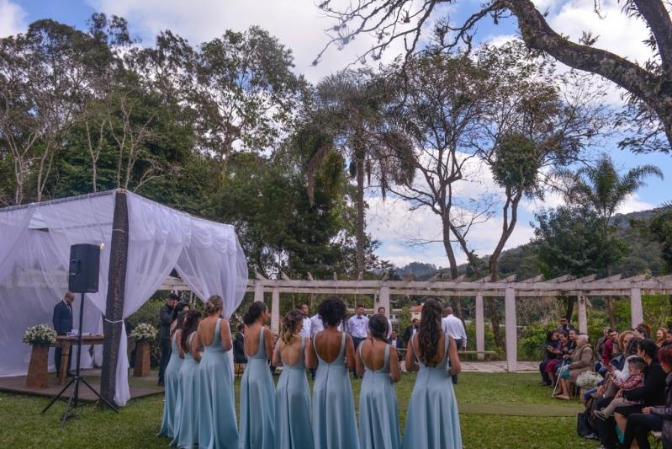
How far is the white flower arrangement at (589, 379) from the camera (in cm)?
776.2
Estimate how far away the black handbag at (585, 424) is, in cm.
674.6
